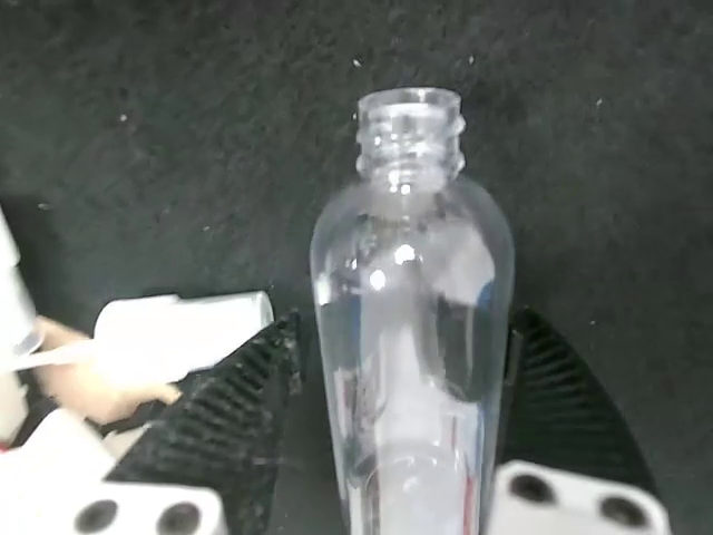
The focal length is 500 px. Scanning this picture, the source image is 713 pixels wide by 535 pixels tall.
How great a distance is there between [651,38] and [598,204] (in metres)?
0.036

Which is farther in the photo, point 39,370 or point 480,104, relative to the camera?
point 39,370

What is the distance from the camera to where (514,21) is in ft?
0.336

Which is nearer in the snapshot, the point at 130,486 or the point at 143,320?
the point at 130,486

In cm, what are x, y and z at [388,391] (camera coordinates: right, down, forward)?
(0.9, 2.9, 11.4)

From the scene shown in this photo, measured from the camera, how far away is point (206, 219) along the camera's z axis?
127mm

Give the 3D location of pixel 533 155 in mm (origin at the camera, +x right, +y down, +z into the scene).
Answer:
(41, -24, 114)

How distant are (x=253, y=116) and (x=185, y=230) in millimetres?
35

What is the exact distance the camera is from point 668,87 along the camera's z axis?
10.6 centimetres

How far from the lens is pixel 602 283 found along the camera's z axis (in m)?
0.127

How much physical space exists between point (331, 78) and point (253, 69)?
0.017m

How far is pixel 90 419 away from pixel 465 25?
0.159 meters

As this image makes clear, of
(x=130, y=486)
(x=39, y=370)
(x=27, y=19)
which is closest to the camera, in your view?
(x=130, y=486)

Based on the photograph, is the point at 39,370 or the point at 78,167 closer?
the point at 78,167

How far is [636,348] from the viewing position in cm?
13.5

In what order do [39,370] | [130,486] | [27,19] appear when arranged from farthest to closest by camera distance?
[39,370]
[27,19]
[130,486]

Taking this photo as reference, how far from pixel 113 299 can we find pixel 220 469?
73 mm

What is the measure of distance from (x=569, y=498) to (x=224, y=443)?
5.8 cm

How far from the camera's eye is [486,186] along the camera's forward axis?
0.118 meters

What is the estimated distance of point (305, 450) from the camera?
164 millimetres

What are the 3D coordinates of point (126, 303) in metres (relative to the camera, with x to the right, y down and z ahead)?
(-0.061, 0.011, 0.139)

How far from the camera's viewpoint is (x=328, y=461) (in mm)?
167

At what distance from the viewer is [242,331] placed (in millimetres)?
133
